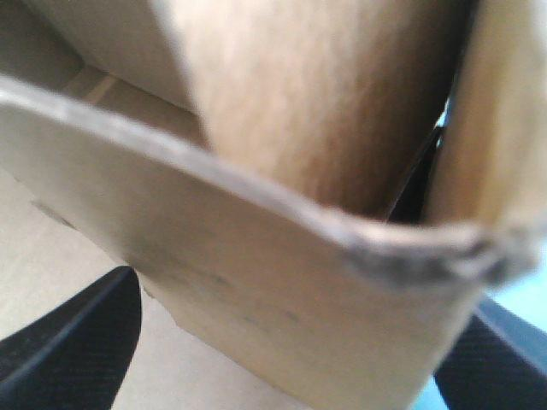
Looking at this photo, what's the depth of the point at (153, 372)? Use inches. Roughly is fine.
About 8 inches.
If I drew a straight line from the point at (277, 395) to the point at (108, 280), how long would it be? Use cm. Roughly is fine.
Around 12 centimeters.
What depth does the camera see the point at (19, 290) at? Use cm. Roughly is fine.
The camera is 24 centimeters from the point at (19, 290).
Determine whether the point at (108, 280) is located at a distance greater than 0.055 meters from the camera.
Yes
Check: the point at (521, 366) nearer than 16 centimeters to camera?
Yes
